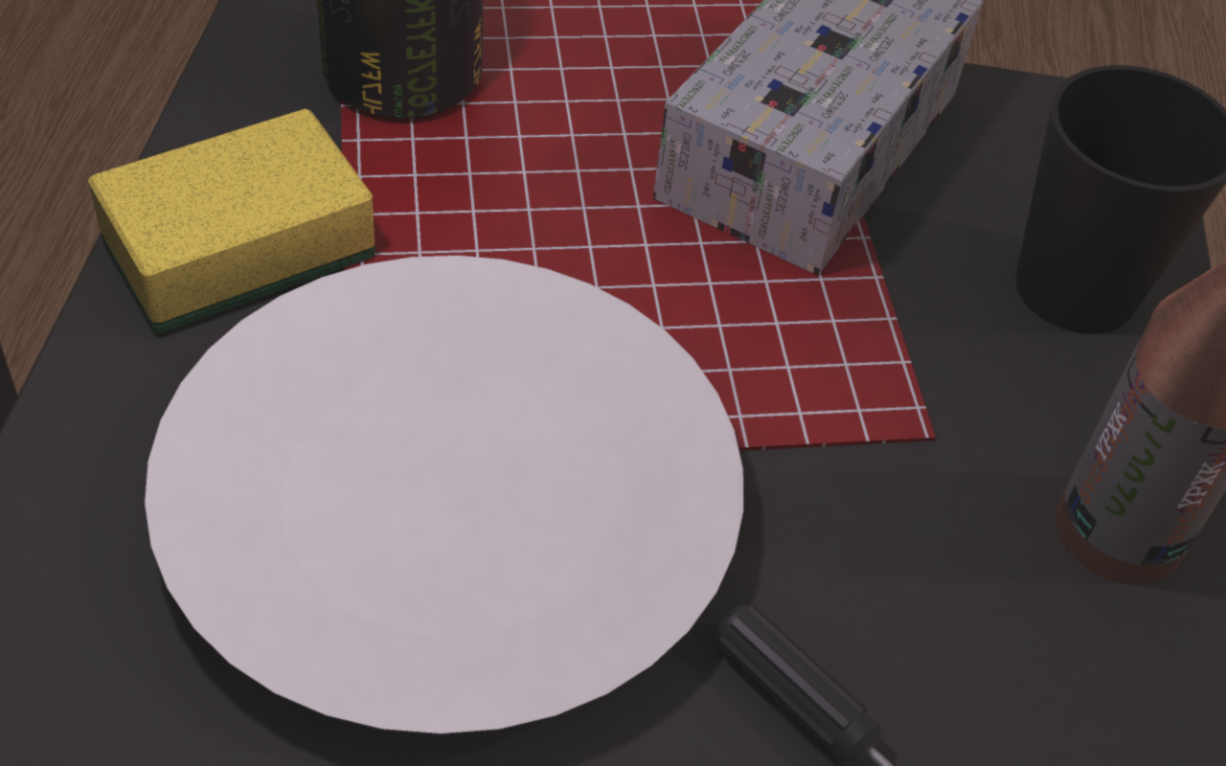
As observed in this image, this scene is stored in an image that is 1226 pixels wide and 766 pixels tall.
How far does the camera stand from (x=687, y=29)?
890 mm

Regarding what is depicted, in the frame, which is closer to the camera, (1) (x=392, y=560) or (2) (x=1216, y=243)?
(1) (x=392, y=560)

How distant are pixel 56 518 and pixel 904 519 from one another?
14.13 inches

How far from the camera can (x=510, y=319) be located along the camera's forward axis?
2.349 feet

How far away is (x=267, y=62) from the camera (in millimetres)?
847

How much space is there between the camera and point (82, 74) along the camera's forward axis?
1769 mm

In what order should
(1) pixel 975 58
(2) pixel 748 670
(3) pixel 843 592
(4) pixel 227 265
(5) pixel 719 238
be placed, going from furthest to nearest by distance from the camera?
(1) pixel 975 58 → (5) pixel 719 238 → (4) pixel 227 265 → (3) pixel 843 592 → (2) pixel 748 670

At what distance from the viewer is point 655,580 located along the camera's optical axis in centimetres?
62.9

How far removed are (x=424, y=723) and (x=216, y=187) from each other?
28.5 centimetres

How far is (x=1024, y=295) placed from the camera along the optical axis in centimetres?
76.9

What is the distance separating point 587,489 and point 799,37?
0.27 meters

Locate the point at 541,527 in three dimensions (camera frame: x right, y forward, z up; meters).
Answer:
(-0.030, 0.654, -0.060)

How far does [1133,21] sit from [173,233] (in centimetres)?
160.3

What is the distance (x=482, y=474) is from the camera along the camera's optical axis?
669mm

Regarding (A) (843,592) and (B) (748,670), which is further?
(A) (843,592)

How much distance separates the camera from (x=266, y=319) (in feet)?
2.27

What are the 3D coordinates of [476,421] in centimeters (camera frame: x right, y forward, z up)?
(-6.0, 68.8, -1.7)
